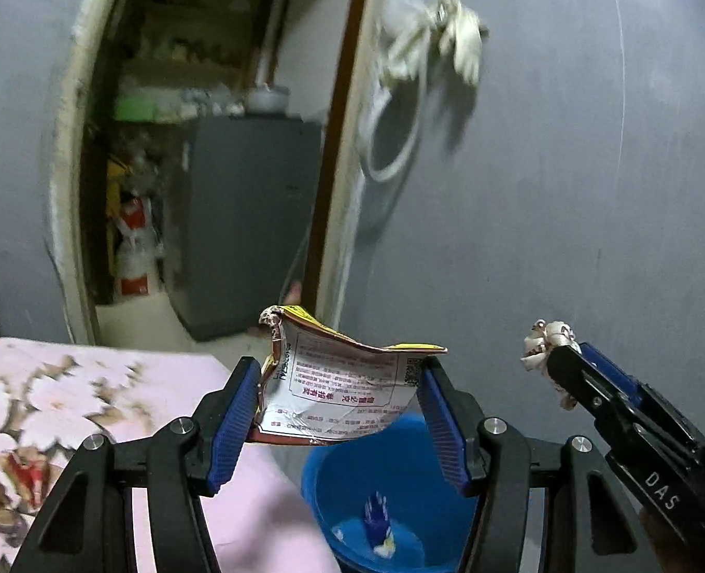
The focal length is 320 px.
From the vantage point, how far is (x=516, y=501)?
0.050 metres

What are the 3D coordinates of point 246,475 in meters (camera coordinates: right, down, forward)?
(-0.086, 0.158, 0.220)

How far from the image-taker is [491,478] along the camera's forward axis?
0.059 metres

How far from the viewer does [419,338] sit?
861 mm

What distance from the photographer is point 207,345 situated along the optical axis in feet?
3.787

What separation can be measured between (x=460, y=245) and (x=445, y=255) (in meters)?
0.055

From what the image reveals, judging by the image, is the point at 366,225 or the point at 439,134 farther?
the point at 366,225

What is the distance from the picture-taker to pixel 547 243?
0.561 m

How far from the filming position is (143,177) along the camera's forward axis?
1230mm

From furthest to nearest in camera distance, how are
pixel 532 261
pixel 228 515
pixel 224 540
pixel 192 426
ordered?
pixel 532 261, pixel 228 515, pixel 224 540, pixel 192 426

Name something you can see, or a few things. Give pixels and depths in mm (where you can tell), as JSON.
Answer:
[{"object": "pink floral cloth", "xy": [48, 399]}, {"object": "torn snack packet", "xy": [339, 389], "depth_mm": 113}, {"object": "open doorway", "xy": [209, 166], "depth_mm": 898}, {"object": "blue bucket", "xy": [360, 477], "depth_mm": 471}]

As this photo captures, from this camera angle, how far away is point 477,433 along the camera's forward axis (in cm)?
7.5

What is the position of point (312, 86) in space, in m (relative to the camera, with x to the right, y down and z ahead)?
(-0.165, -0.874, 1.185)

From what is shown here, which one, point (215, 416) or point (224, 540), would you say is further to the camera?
point (224, 540)

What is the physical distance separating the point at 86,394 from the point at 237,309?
100.2 centimetres

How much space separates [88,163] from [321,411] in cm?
146.1

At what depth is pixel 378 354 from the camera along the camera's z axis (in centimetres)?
11.1

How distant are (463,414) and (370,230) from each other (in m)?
0.867
